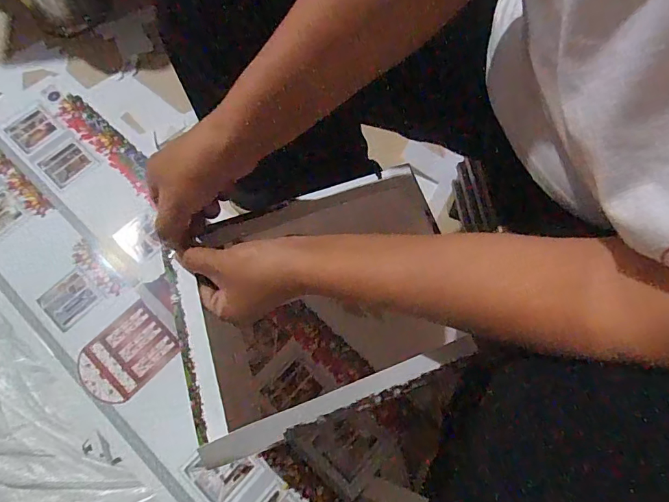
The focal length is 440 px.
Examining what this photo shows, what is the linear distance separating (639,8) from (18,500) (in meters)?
0.814

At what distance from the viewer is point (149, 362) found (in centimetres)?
65.3

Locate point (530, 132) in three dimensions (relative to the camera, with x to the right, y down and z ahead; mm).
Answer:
(161, -97, 359)

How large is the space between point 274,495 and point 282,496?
11mm

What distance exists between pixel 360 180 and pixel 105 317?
484 mm

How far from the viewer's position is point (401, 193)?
42.5 centimetres

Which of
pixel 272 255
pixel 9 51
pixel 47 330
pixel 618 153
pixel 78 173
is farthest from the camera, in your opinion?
pixel 9 51

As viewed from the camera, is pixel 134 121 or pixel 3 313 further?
pixel 134 121

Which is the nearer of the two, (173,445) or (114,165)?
(173,445)

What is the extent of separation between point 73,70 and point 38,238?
1.193 ft

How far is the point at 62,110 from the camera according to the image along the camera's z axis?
32.99 inches

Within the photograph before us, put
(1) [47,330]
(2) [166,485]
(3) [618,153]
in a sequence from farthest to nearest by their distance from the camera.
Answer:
(1) [47,330] > (2) [166,485] > (3) [618,153]

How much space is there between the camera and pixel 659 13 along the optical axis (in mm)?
176

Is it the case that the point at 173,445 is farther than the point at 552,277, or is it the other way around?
the point at 173,445

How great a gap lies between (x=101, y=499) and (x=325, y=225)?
0.500m

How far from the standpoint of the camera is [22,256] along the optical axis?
2.353 ft

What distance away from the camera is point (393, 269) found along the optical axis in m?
0.322

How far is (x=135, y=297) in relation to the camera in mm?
690

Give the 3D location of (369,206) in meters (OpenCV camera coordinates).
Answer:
(0.034, -0.043, 0.425)

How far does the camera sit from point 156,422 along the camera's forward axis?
623 mm

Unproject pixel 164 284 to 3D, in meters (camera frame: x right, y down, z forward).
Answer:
(-0.273, 0.053, 0.703)

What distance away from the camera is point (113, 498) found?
23.24 inches

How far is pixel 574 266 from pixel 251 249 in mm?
233
